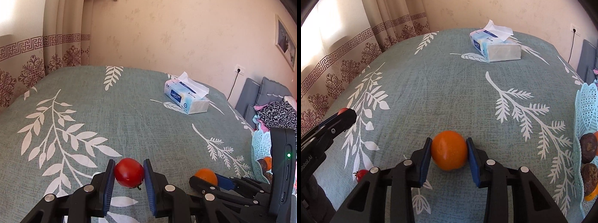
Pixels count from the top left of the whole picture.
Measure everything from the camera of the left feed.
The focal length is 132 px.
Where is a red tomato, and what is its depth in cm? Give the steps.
Position in the image: (129, 171)
Edge pixels: (125, 186), (133, 158)
Apparent size = sqrt((133 - 125)**2 + (186 - 158)**2) = 29 px
Actual size ~ 2.6 cm
Distance = focal length * actual size / apparent size = 132 * 2.6 / 29 = 11.8 cm
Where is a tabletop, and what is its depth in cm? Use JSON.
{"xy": [134, 125], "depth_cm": 27.0}
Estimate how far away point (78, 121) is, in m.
0.26
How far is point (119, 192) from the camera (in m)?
0.16
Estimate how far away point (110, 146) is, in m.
0.22
